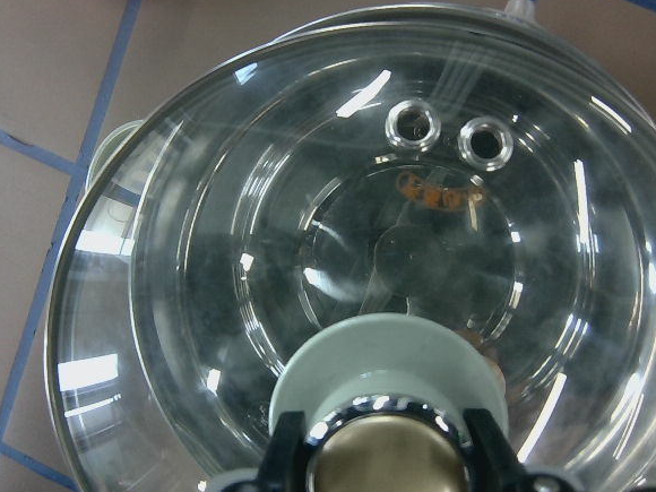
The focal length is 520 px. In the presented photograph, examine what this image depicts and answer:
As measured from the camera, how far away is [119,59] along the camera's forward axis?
367 mm

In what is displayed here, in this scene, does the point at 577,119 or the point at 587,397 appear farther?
the point at 587,397

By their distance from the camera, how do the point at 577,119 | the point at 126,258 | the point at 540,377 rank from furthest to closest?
the point at 540,377, the point at 126,258, the point at 577,119

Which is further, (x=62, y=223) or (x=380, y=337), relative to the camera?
(x=62, y=223)

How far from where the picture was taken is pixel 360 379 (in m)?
0.15

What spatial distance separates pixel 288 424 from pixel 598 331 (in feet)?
0.50

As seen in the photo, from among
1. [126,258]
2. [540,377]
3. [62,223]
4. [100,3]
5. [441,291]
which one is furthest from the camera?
[62,223]

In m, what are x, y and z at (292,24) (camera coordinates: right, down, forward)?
(-0.023, -0.145, 0.342)

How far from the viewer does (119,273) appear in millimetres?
218

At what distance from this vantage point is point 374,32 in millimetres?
190

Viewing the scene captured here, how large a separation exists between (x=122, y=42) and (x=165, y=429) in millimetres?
269

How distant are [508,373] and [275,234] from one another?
13.5cm

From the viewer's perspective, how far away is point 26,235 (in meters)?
0.40

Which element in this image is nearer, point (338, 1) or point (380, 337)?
point (380, 337)

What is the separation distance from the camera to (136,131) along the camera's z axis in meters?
0.20

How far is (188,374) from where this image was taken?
246 mm

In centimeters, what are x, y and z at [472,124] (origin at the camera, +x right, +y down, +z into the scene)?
(6.3, -5.3, 22.5)

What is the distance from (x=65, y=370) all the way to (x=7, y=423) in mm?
291

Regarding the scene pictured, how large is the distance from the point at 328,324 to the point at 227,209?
0.271ft

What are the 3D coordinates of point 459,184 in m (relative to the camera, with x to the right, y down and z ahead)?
(0.062, -0.029, 0.242)

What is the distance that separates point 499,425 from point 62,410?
158mm

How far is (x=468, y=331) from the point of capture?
26.4cm

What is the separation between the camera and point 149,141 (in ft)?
0.67
